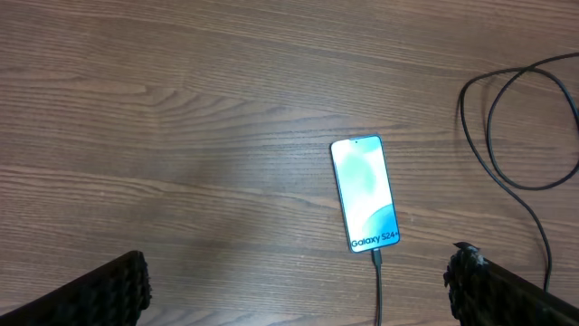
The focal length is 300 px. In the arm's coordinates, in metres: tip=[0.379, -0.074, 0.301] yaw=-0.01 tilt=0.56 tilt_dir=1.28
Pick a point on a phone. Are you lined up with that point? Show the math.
Phone: pixel (360, 168)
Going straight down, the gripper lands at: (250, 205)
Error right in the picture ≈ 0.152 m
Error up in the picture ≈ 0.052 m
Picture right, in the arm's axes = (cos(yaw), sin(yaw)) = (cos(-0.01), sin(-0.01)) = (1.000, -0.010)
Picture up, in the arm's axes = (-sin(yaw), cos(yaw)) = (0.010, 1.000)
Move = error right × picture right + error up × picture up = 0.152 × (1.000, -0.010) + 0.052 × (0.010, 1.000) = (0.153, 0.050) m
Goal = tip + move = (0.379, -0.074) + (0.153, 0.050) = (0.532, -0.024) m
Distance to move = √(0.153² + 0.050²) = 0.161 m
Lined up (within 0.02 m)? 0.161 ≥ 0.02, so no
